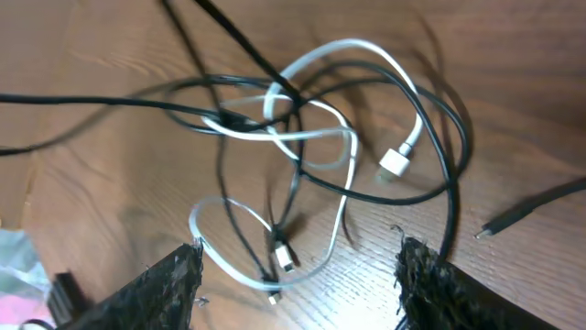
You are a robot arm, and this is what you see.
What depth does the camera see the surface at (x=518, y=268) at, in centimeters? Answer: 16.8 centimeters
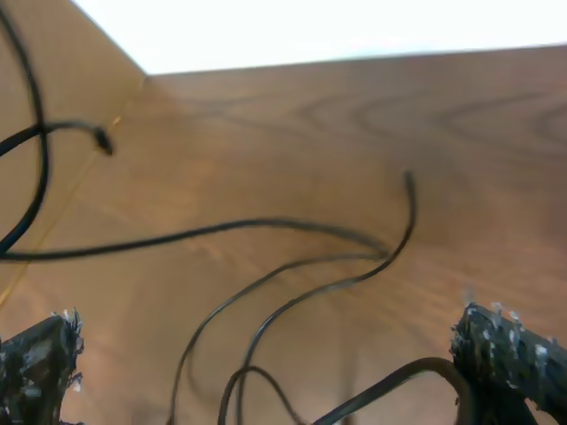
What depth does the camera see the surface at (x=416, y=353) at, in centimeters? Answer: 36.0 centimeters
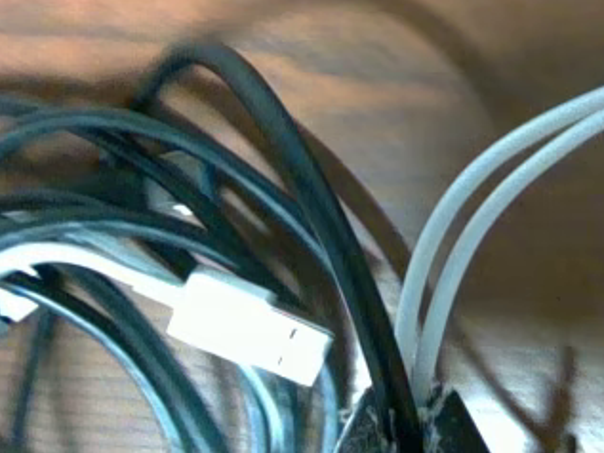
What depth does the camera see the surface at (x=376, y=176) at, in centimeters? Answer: 12.2 centimeters
